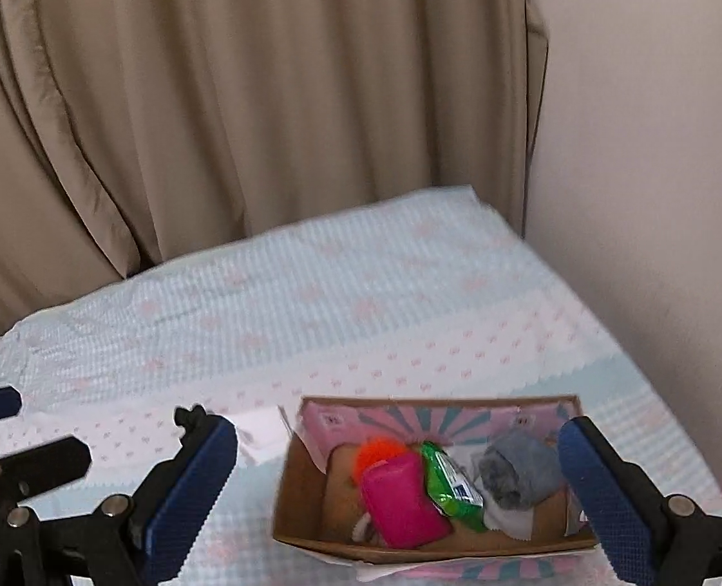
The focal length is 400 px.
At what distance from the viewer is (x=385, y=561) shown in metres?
0.323

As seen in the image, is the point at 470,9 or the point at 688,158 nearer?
the point at 688,158

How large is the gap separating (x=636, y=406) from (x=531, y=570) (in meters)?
0.295

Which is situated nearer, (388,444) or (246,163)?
(388,444)

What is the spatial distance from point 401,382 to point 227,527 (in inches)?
13.29

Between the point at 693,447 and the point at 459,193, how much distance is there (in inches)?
29.58

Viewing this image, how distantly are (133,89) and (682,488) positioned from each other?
120.5 cm

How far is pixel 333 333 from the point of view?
686 millimetres

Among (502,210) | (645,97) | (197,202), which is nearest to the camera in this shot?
(645,97)

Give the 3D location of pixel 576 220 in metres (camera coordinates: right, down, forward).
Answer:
(0.505, -0.176, 0.828)

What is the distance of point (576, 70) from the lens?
2.149 ft

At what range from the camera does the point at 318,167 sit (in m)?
0.953

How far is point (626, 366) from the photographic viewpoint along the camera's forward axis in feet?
1.722

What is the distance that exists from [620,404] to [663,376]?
10.24 inches

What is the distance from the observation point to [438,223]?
2.779 ft

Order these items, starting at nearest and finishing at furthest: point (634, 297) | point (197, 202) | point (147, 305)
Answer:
point (634, 297) < point (147, 305) < point (197, 202)

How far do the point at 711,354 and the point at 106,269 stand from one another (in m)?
1.393

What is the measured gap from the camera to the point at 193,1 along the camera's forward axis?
2.041 feet

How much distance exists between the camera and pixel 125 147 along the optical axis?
2.654 feet

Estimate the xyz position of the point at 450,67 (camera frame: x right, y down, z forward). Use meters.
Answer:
(0.212, -0.568, 0.859)

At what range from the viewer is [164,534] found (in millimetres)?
66

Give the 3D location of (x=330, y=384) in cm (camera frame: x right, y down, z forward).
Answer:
(-4.9, 14.2, 60.8)
